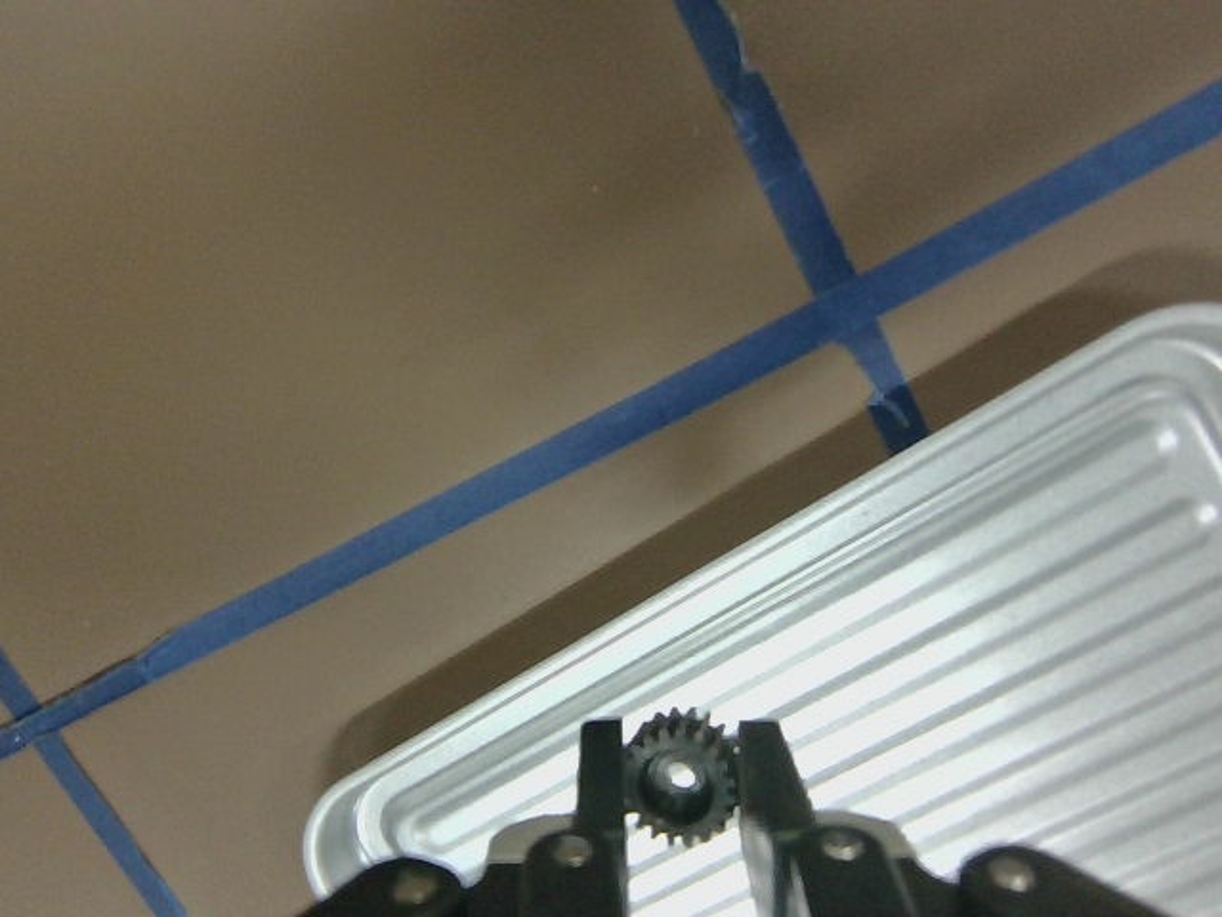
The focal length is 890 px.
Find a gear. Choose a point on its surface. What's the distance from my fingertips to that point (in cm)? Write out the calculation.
Where the fingertips would meet: at (680, 778), depth: about 16.0 cm
Gear: at (680, 793), depth: about 15.9 cm
Ahead = object depth - fingertip depth = 15.9 - 16.0 = -0.1 cm
Right of the fingertips: about 0.0 cm
Down from the fingertips: about 0.2 cm
Straight-line distance = sqrt(ahead^2 + right^2 + down^2) = sqrt((-0.1)^2 + 0.0^2 + 0.2^2) = 0.2 cm
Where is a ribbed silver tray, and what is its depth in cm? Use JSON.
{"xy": [978, 639], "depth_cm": 20.6}
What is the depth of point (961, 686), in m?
0.209
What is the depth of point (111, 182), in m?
0.206
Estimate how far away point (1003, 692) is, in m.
0.209
